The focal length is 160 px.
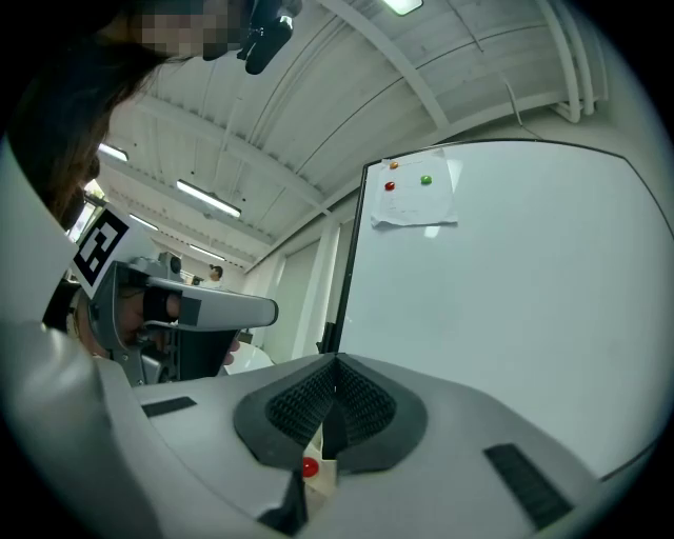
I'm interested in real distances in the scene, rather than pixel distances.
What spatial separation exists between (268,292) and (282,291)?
421 mm

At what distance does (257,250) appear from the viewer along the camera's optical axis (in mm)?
4511

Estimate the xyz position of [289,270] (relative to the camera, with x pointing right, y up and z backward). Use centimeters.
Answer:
(-99.9, 6.8, -321.4)

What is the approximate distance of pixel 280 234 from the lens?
3423 millimetres

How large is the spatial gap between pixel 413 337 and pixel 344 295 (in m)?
0.168

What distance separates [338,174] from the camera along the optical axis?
1825 mm

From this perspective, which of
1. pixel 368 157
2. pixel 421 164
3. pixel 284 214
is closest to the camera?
pixel 421 164

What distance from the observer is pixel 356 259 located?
0.379 m

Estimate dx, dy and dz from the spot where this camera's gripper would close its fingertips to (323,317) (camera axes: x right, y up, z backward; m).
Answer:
(-0.156, -0.484, -1.781)

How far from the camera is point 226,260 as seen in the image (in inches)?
205.05

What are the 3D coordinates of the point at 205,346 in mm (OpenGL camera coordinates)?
(-125, -70, -118)

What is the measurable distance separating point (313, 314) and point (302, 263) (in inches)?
49.93

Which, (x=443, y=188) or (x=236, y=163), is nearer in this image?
(x=443, y=188)

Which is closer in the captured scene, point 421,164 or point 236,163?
point 421,164

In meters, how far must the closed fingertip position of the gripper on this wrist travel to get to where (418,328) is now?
0.210

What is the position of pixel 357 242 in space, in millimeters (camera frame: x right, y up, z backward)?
(52, 78, -399)

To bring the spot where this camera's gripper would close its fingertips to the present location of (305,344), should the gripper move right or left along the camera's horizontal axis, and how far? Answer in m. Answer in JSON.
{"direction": "left", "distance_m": 0.369}

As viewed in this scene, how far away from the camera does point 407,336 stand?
0.836 ft

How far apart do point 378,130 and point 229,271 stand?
6371mm

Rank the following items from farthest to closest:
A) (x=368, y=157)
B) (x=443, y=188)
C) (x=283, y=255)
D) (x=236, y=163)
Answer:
(x=283, y=255) > (x=236, y=163) > (x=368, y=157) > (x=443, y=188)

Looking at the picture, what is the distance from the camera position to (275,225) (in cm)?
313.8

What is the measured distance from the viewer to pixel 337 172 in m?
1.800

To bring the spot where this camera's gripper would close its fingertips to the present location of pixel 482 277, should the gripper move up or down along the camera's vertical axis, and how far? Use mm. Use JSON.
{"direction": "up", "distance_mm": 46}

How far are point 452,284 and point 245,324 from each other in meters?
0.308

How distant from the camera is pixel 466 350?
19.5 centimetres

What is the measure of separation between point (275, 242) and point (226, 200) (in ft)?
4.446
